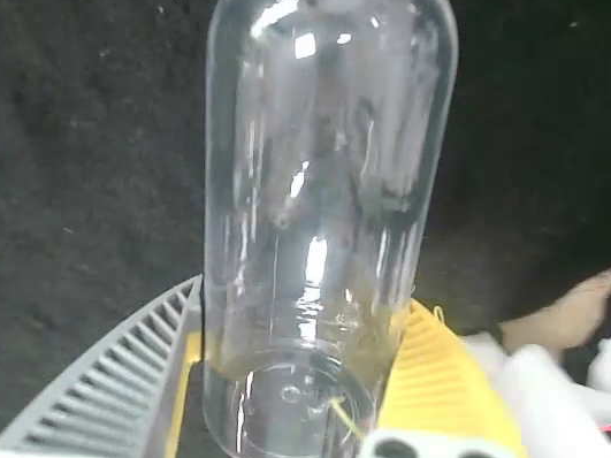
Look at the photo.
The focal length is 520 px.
pixel <159, 365> depth from viewpoint:
9.9 cm.
pixel <189, 32>–the uncapped bottle at <327, 121> distance:
5.4 cm.
pixel <435, 290>/the uncapped bottle at <327, 121> farther from lens:
Pixel <435, 290>.
sensor-to-pixel <46, 109> distance:
13.5 cm.
